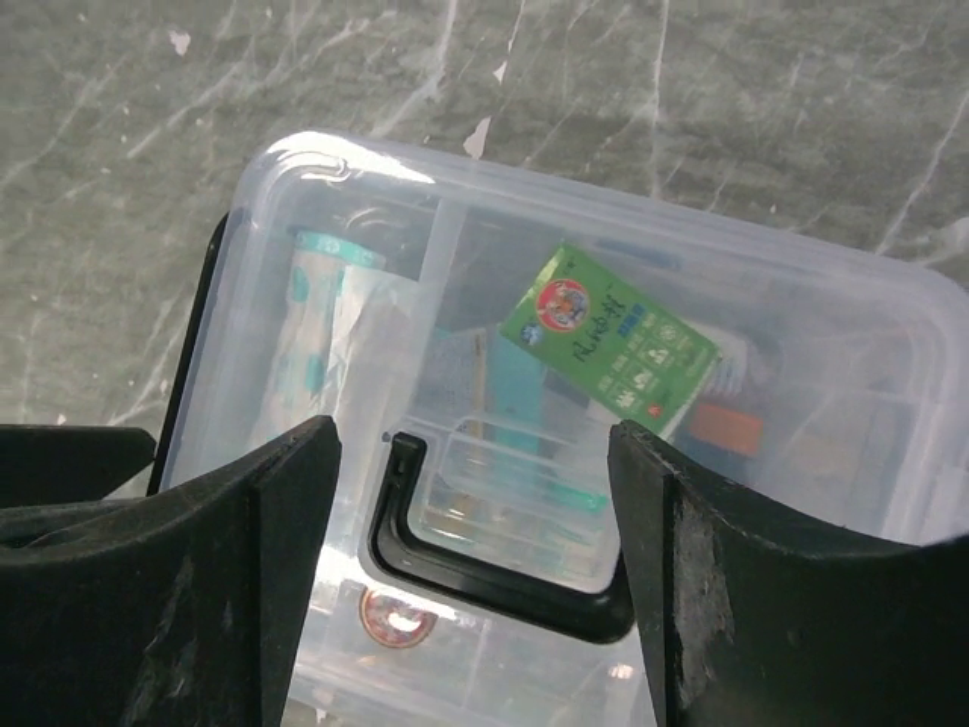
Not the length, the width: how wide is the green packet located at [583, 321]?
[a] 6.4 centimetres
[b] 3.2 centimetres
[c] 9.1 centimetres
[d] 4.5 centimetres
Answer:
[b] 3.2 centimetres
